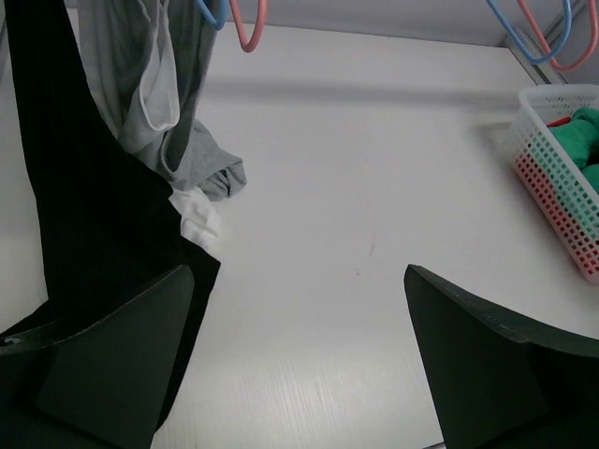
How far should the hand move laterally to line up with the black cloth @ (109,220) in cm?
Left: 19.0cm

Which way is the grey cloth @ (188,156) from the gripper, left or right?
Left

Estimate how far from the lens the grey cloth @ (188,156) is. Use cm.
About 35.5cm

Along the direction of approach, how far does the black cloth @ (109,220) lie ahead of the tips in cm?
About 15.6cm

